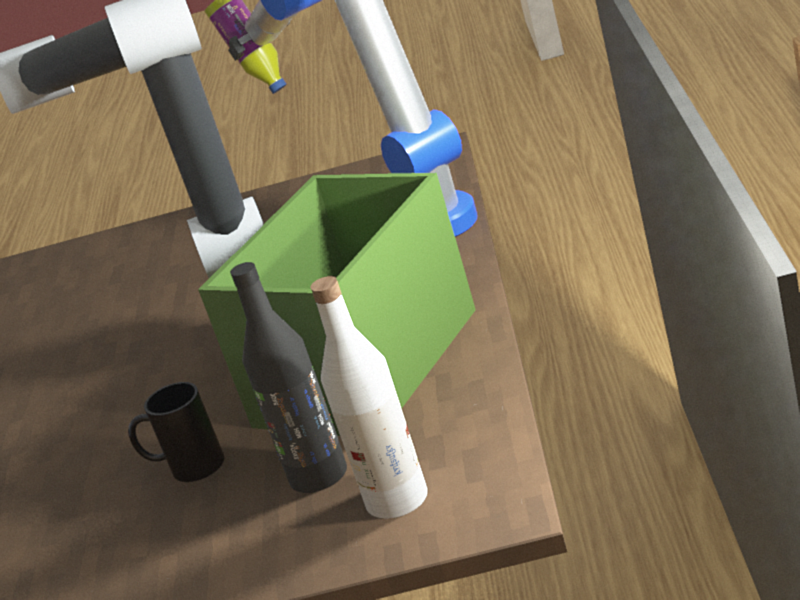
[request] Give me the depth of the mug. Tell me briefly.
[reply] About 187 centimetres.
[request] Give me the depth of the bottle at (287,391). Tell me briefly.
[reply] About 174 centimetres.
[request] What gripper opening do I need for the bottle at (287,391)? Tell me briefly.
[reply] I'd put it at 7 centimetres.
[request] Work out how far the bottle at (287,391) is from the mug at (180,432). Tell me briefly.
[reply] Somewhere around 20 centimetres.
